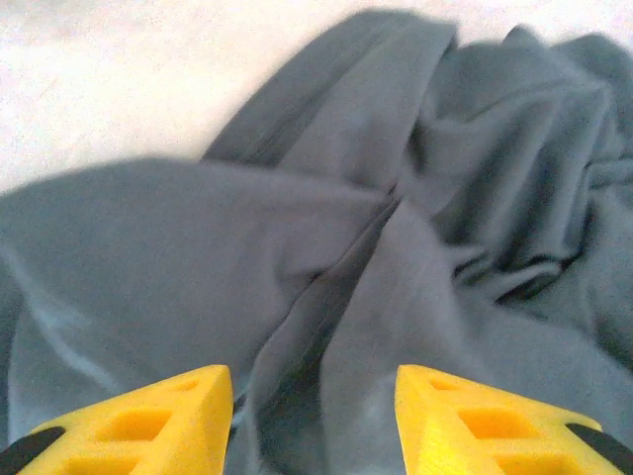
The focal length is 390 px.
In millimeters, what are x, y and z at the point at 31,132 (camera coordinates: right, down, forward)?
(-112, -43, 153)

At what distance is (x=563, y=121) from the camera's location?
0.16 m

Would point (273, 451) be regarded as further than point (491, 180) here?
No

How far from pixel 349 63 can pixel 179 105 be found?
0.259 ft

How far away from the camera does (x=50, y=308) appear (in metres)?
0.14

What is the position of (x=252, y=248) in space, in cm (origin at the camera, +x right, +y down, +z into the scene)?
(-2.3, 0.4, 15.3)

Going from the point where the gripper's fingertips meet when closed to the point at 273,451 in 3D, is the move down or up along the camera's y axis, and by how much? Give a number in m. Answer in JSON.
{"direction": "down", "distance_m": 0.044}

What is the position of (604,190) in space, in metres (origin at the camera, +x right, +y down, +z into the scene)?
(0.164, -0.027, 0.214)

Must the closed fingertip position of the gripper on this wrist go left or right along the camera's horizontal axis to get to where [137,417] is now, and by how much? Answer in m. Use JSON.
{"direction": "left", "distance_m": 0.032}

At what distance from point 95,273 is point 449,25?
6.93 inches

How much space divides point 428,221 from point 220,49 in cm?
12.2

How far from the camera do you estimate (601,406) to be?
14.9cm

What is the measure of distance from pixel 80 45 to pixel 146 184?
0.214 feet

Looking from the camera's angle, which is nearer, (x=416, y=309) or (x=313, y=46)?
(x=416, y=309)

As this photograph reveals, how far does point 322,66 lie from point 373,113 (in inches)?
2.04

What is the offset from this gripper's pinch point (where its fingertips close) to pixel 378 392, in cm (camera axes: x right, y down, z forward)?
(2.2, 1.8, 4.1)

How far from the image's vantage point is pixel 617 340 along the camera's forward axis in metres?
0.17

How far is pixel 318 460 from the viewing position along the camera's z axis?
5.42 inches

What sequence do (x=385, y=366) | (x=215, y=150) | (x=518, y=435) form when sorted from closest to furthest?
(x=518, y=435) → (x=385, y=366) → (x=215, y=150)

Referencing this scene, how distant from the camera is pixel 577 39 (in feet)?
0.77

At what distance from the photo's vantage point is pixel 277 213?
15.4cm

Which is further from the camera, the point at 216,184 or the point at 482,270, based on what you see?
the point at 482,270

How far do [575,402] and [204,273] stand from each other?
0.15 metres

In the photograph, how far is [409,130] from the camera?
152mm

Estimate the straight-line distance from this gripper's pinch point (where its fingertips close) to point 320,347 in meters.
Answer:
0.07

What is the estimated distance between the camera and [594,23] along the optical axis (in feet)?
0.80

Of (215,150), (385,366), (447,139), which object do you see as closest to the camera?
(385,366)
